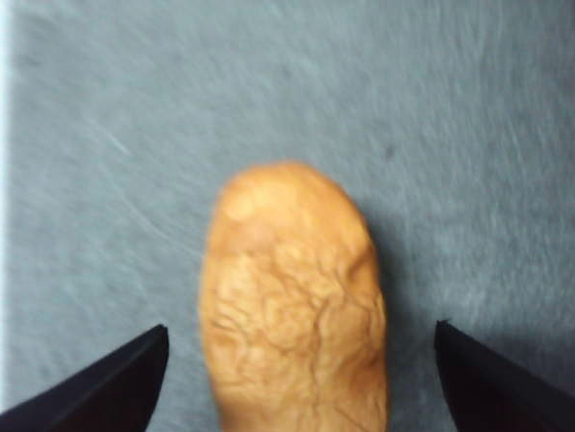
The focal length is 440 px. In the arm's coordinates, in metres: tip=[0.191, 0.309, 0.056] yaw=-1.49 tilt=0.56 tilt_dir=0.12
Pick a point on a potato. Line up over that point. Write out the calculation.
Potato: at (293, 322)
Spot straight below the gripper: (304, 338)
Gap right in the picture ≈ -0.004 m
Gap up in the picture ≈ 0.004 m
Picture right, in the arm's axes = (cos(yaw), sin(yaw)) = (cos(-1.49), sin(-1.49)) = (0.081, -0.997)
Picture up, in the arm's axes = (-sin(yaw), cos(yaw)) = (0.997, 0.081)
Move = gap right × picture right + gap up × picture up = -0.004 × (0.081, -0.997) + 0.004 × (0.997, 0.081) = (0.004, 0.004) m
Target = tip + move = (0.191, 0.309) + (0.004, 0.004) = (0.195, 0.313) m
Length of the move = √(0.004² + 0.004²) = 0.006 m
Already lined up (within 0.02 m)? 0.006 < 0.02, so yes
